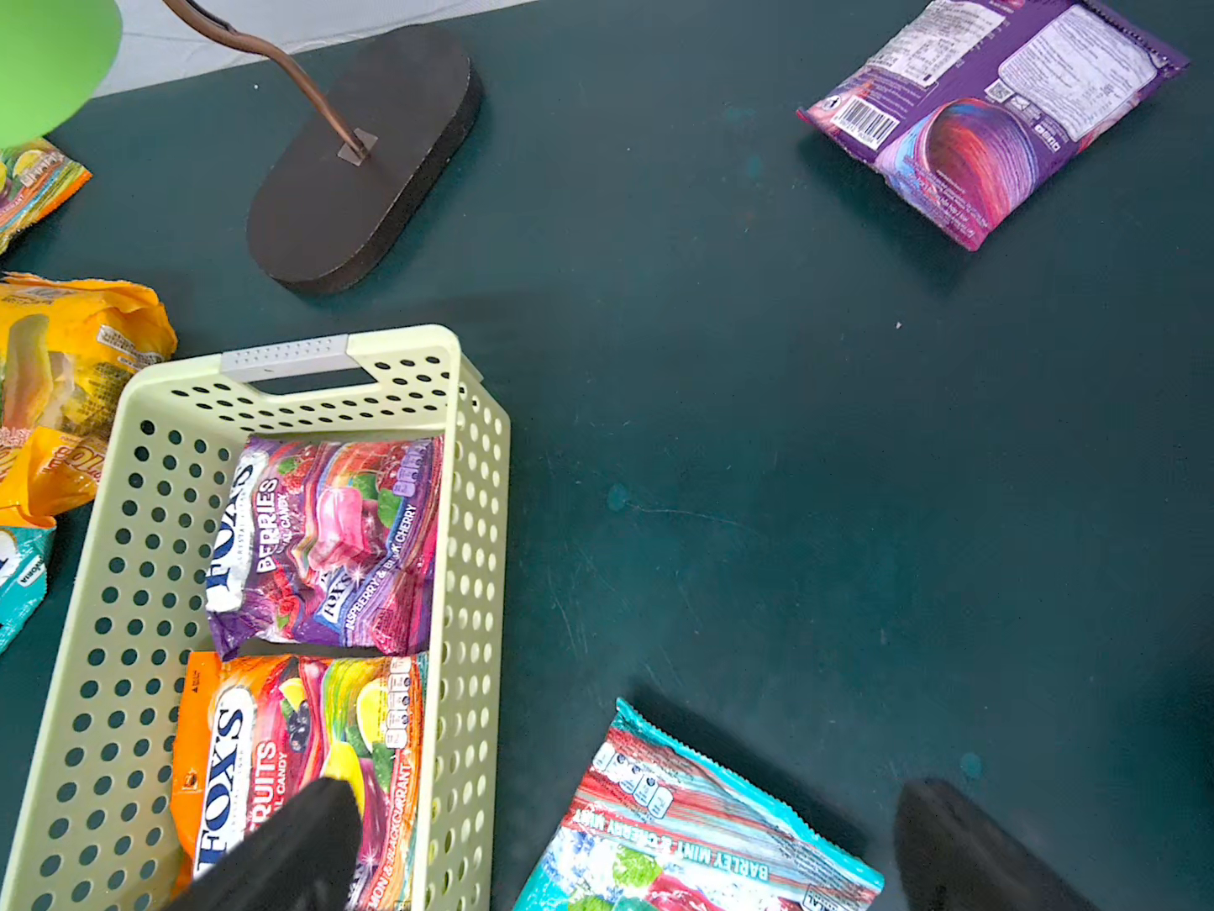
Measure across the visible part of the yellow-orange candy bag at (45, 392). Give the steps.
True size ~ 16.7 cm
Edge pixels: (8, 525), (78, 280)
Size in pixels = sqrt((78 - 8)**2 + (525 - 280)**2) = 255 px
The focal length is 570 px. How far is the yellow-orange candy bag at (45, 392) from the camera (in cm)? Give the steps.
Distance = focal length * true size / size in pixels = 570 * 16.7 / 255 = 37.3 cm
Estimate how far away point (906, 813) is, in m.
0.093
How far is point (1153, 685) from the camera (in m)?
0.256
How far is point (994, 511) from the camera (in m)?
0.289
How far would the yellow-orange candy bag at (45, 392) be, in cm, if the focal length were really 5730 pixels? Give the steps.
Distance = focal length * true size / size in pixels = 5730 * 16.7 / 255 = 375.3 cm
